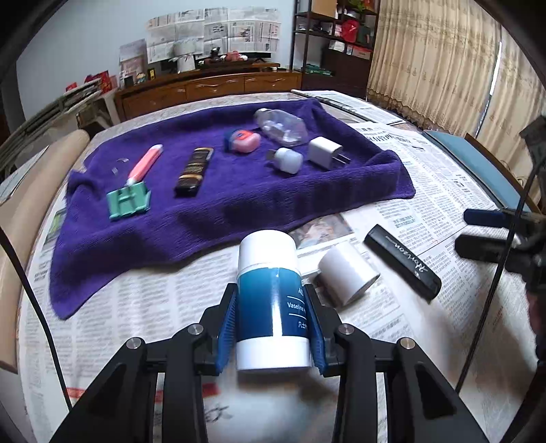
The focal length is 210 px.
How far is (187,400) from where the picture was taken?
0.141 feet

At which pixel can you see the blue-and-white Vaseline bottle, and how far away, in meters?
(271, 300), 0.093 meters

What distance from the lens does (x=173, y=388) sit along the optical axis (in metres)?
0.046

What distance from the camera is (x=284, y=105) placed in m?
0.286

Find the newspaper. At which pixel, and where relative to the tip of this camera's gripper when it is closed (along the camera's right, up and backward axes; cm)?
(153,306), offset (-7.8, -1.2, 1.0)

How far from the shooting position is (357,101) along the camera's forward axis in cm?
49.6

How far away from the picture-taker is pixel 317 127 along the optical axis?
27.8 centimetres

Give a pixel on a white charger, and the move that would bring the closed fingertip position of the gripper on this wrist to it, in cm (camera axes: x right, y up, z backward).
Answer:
[325, 152], offset (5.9, 12.4, -7.4)

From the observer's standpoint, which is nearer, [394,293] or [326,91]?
[394,293]

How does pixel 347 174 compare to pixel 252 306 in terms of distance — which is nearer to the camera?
pixel 252 306

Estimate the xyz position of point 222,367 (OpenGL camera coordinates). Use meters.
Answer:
(-0.018, -0.049, -0.066)

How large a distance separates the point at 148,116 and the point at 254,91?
177.5 centimetres

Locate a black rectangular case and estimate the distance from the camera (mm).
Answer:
[403, 260], 140 mm

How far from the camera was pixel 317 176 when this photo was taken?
0.152m

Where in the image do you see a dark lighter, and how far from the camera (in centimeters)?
[194,172], 19.0 centimeters

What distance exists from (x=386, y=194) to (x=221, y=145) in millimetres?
204

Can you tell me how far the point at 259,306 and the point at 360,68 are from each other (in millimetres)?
2999

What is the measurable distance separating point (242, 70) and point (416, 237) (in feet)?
7.088

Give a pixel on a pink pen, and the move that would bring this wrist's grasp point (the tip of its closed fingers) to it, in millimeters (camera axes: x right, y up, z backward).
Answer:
(145, 164), offset (-143, 118, -70)

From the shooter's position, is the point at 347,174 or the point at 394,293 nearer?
the point at 394,293

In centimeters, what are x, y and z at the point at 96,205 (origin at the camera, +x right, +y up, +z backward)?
(-18.5, 3.4, -16.4)

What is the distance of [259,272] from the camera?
10.5 centimetres

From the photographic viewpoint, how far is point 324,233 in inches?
6.52
